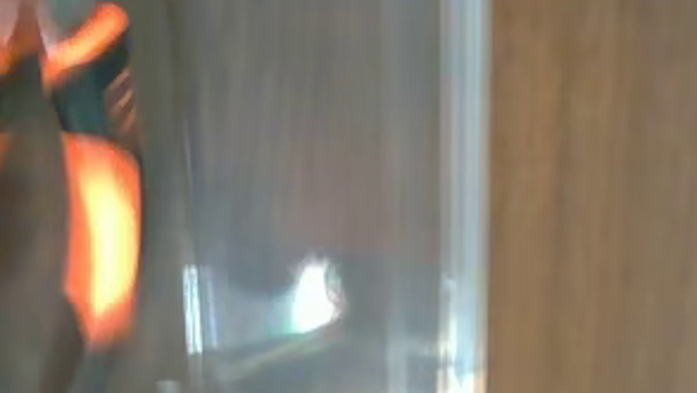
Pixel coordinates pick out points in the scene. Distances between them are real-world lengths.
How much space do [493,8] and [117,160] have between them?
0.136 m

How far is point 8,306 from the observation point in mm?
182

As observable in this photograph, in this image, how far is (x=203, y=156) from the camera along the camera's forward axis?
20.4 centimetres

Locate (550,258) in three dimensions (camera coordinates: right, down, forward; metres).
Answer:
(0.072, 0.022, 0.292)

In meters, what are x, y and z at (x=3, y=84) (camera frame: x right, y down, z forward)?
(-0.075, -0.024, 0.159)

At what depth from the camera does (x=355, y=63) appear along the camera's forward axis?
22.7cm

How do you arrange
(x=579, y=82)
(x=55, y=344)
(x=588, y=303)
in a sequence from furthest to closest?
(x=588, y=303), (x=579, y=82), (x=55, y=344)

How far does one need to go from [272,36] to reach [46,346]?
101 millimetres

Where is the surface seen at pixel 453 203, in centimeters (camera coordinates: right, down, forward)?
(3.3, 0.2, 25.7)

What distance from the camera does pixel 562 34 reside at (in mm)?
275

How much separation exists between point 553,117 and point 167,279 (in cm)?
15.0

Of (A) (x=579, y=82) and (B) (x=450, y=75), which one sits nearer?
(B) (x=450, y=75)

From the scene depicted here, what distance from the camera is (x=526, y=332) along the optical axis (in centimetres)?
29.2

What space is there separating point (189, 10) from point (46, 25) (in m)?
0.041

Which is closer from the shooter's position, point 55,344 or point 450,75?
point 55,344

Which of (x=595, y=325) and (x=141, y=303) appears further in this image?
(x=595, y=325)

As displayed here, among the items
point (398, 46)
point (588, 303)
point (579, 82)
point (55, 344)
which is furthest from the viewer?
point (588, 303)

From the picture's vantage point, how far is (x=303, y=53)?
21.6 cm

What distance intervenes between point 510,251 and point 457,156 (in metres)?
0.045

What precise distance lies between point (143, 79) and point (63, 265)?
51mm

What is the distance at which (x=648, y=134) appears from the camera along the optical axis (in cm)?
31.1

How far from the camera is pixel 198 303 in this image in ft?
0.689

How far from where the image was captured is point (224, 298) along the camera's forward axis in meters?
0.212
